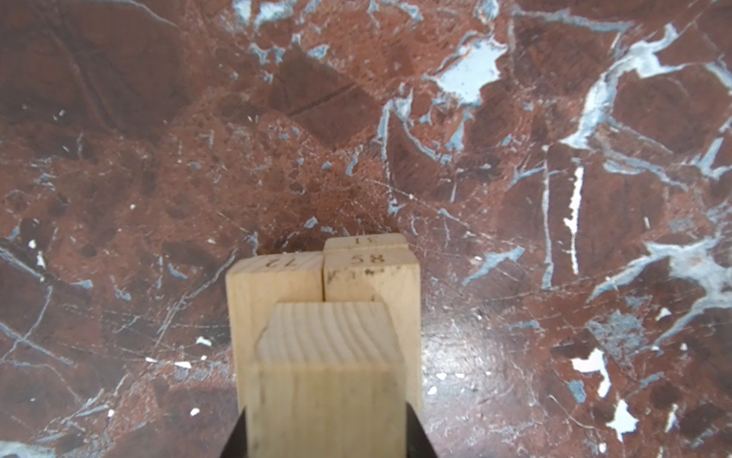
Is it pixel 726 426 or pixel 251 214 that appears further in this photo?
pixel 726 426

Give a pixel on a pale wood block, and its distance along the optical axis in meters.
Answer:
[325, 400], 0.066 meters

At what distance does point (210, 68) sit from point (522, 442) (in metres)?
0.16

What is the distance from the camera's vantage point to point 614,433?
0.459 ft

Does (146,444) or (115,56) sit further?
(146,444)

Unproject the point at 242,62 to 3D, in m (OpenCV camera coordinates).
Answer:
(-0.038, -0.048, 0.109)

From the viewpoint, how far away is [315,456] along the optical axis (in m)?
0.07

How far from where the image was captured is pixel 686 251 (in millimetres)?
128

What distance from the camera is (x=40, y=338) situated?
123mm

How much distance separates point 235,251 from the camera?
0.12 m

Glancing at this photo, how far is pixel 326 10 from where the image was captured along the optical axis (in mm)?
108

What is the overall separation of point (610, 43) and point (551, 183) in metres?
0.04

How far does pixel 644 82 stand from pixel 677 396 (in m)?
0.10

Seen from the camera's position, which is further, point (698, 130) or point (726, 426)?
point (726, 426)

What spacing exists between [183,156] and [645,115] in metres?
0.14

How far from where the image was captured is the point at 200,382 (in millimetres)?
129

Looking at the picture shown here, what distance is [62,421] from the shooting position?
0.424 feet

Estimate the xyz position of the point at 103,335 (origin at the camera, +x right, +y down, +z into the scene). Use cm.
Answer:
(-9.2, 3.5, 12.4)
